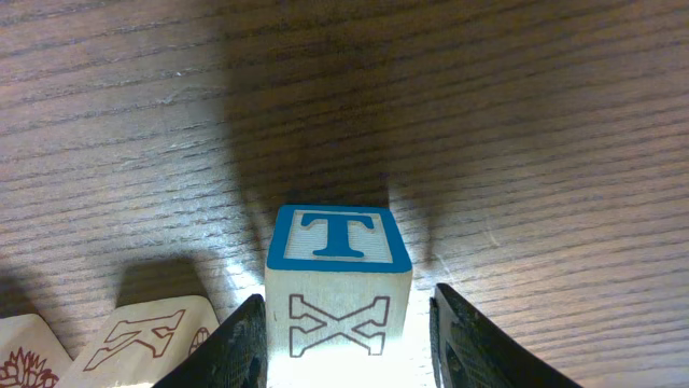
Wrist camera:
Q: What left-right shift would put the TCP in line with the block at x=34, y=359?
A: My estimate is 89 millimeters to the left.
